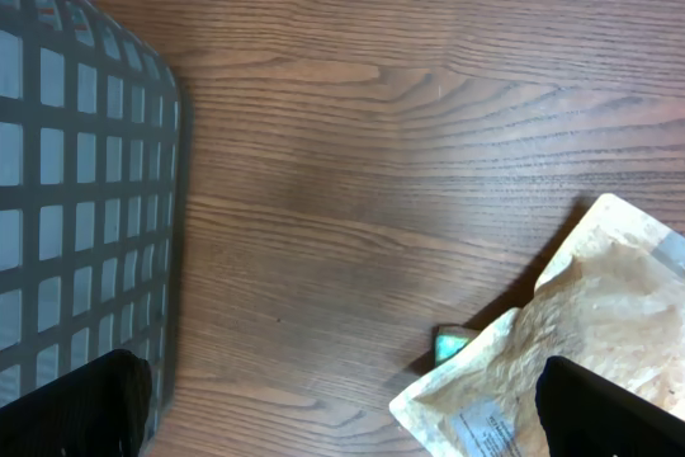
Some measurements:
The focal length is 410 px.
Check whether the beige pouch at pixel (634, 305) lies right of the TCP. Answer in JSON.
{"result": true}
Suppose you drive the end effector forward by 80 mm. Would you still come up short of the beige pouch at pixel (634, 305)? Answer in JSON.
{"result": true}
